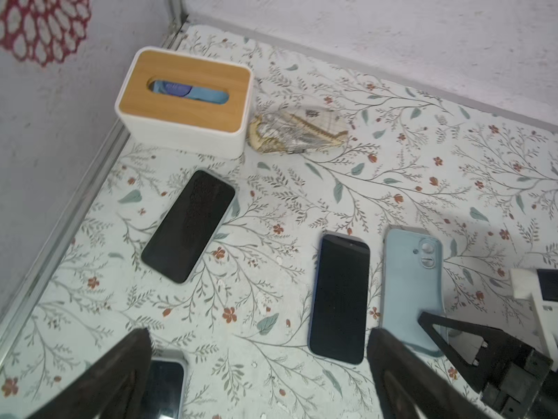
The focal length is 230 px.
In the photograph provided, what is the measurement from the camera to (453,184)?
418 mm

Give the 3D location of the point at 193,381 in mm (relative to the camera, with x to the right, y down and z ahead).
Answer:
(-102, 190, 270)

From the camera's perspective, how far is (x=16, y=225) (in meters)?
0.280

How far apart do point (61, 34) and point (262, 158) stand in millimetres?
300

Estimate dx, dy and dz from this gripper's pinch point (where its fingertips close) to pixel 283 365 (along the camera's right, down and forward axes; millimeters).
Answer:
(13, 129, 198)

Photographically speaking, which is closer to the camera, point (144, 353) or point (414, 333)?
point (144, 353)

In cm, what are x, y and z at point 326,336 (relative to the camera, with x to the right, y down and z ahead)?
(5.9, 15.0, 30.4)

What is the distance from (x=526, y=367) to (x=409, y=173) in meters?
0.258

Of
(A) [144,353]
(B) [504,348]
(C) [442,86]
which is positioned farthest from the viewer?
(C) [442,86]

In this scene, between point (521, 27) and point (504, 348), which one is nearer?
point (504, 348)

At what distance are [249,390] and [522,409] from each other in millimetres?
258

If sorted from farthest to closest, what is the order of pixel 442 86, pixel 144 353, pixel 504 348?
pixel 442 86 → pixel 504 348 → pixel 144 353

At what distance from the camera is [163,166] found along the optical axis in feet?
1.135

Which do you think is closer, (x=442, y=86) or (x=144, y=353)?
(x=144, y=353)

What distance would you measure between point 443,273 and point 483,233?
0.333 ft

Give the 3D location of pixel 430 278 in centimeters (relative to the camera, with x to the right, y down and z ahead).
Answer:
(21.5, 9.2, 35.8)

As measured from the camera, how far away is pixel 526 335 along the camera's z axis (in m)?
0.355

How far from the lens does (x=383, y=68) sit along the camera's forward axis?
49.0cm

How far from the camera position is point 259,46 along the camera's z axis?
17.82 inches

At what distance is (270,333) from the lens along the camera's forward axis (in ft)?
0.984

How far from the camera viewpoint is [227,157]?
363 mm

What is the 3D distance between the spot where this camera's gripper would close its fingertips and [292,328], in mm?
233

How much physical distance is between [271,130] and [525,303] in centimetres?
43.4

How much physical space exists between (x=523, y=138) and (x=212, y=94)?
565 millimetres

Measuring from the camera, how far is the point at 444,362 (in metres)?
0.326

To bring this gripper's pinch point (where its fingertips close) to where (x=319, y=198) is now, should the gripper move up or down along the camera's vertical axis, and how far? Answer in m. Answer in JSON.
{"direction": "up", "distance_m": 0.067}

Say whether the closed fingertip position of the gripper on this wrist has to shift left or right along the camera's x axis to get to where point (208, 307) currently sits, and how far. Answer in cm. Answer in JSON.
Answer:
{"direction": "left", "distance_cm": 8.3}
